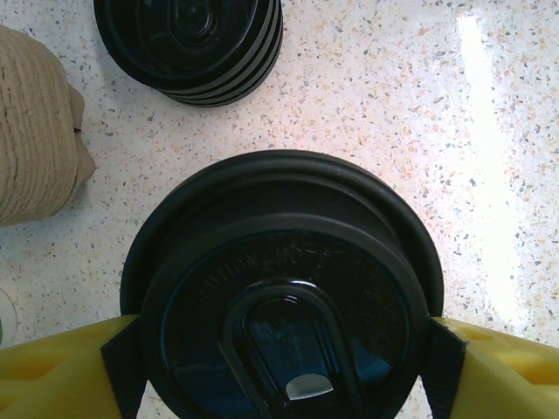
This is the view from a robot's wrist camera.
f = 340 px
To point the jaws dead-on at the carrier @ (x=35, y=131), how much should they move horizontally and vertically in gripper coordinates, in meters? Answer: 0.119 to the left; 0.033 up
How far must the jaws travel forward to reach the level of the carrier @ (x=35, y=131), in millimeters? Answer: 90
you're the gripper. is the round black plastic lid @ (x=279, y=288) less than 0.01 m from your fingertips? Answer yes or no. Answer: no
